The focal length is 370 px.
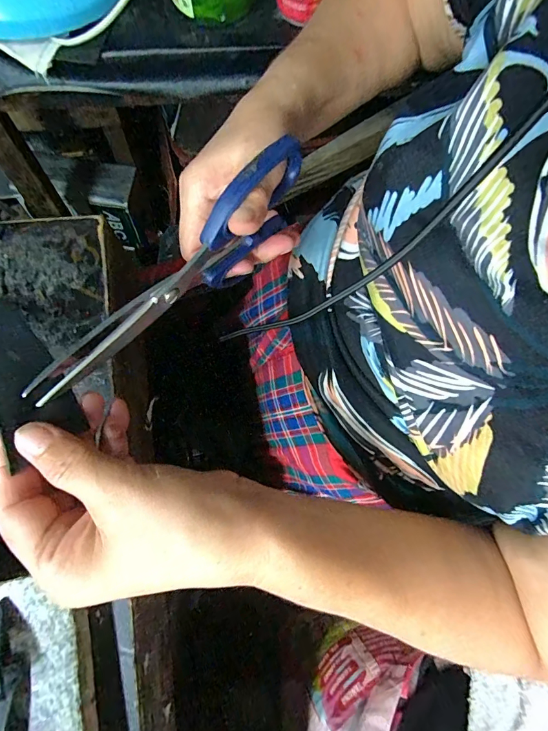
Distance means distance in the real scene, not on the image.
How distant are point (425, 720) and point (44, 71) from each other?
702 mm

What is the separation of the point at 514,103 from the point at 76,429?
260mm

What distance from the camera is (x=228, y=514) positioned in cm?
16.3

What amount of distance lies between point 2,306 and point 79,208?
0.644 meters

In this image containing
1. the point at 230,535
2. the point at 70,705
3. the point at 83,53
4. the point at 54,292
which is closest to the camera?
the point at 230,535

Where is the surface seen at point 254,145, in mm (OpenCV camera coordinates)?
(-11, -123, 208)

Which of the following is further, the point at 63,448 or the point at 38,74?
the point at 38,74

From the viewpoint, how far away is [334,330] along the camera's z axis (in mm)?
268

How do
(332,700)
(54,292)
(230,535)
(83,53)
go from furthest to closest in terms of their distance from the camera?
(83,53), (332,700), (54,292), (230,535)

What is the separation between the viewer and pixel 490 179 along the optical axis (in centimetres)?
18.7

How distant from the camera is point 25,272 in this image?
247 mm

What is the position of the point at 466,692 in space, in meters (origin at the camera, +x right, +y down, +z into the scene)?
(0.141, 0.238, 0.274)

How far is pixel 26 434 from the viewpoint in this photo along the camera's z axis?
165 millimetres

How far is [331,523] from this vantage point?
205 mm

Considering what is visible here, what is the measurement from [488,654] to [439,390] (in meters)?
0.152

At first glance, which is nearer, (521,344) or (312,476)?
(521,344)

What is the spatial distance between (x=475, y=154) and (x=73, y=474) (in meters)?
0.245

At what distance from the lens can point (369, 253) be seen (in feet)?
0.809

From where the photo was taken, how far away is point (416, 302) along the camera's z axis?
0.224 metres

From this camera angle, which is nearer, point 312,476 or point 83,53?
point 312,476

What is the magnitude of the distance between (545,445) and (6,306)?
31.3 cm

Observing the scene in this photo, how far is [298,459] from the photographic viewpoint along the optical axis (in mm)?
343

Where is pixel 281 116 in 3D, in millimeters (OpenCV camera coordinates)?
(5, -146, 218)
